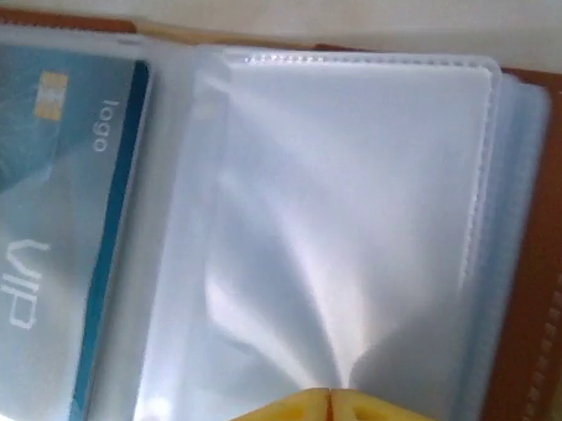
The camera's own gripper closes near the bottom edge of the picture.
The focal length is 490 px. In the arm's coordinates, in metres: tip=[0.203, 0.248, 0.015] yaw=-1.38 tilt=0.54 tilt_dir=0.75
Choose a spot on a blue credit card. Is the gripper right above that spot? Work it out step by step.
Blue credit card: pixel (47, 128)
Where the gripper would land: (339, 405)
Error right in the picture ~ -0.067 m
Error up in the picture ~ 0.059 m
Picture right, in the arm's axes = (cos(yaw), sin(yaw)) = (cos(-1.38), sin(-1.38)) = (0.190, -0.982)
Picture up, in the arm's axes = (-sin(yaw), cos(yaw)) = (0.982, 0.190)
Move = error right * picture right + error up * picture up = -0.067 * (0.190, -0.982) + 0.059 * (0.982, 0.190) = (0.045, 0.077) m
Target = tip + move = (0.203, 0.248) + (0.045, 0.077) = (0.248, 0.325) m
Length of the move = sqrt(0.045**2 + 0.077**2) = 0.089 m
Lined up (within 0.02 m)? 0.089 >= 0.02, so no
